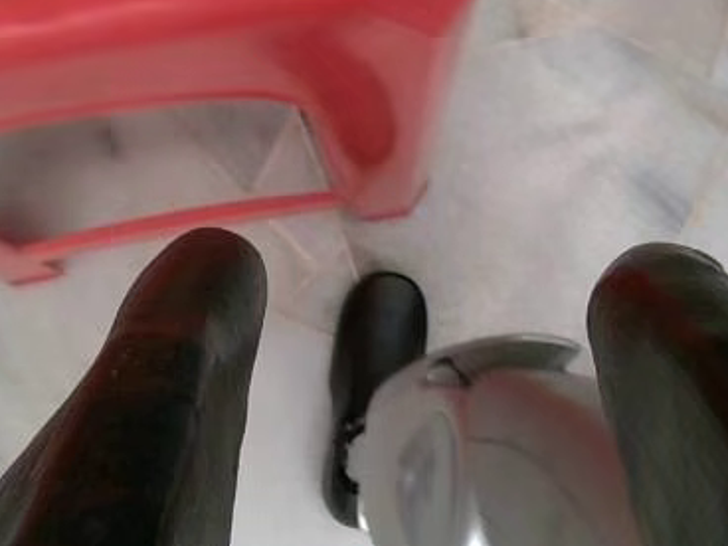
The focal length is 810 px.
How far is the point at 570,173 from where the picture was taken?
64.1cm

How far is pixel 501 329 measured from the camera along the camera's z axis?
643 millimetres

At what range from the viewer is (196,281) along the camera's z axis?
91 mm

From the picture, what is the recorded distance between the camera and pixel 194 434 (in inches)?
2.56

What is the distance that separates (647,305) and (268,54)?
0.154m

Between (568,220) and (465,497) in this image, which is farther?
(568,220)

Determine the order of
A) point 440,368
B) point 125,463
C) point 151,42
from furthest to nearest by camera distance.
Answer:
point 440,368 → point 151,42 → point 125,463

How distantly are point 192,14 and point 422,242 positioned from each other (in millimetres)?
454

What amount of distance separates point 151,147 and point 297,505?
299 mm

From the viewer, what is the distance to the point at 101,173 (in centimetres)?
61.4

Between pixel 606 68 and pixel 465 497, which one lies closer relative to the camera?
pixel 465 497

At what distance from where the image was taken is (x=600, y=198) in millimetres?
643

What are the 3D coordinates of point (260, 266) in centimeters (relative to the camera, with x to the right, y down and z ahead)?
(-1.5, -0.1, 11.2)

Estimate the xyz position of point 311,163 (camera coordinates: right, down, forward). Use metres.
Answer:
(-0.041, -0.086, 0.626)

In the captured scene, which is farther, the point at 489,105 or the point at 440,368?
the point at 489,105

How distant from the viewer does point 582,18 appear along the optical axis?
63.6cm

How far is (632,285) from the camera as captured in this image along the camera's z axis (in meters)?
0.095

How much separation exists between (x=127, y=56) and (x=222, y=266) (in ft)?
0.395

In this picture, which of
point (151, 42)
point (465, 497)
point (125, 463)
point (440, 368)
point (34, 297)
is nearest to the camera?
point (125, 463)

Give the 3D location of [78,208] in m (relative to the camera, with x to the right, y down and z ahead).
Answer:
(-0.219, -0.050, 0.616)

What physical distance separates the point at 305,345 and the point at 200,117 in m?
0.193

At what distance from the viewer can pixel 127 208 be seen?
0.619 metres

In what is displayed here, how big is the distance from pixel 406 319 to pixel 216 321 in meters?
0.537
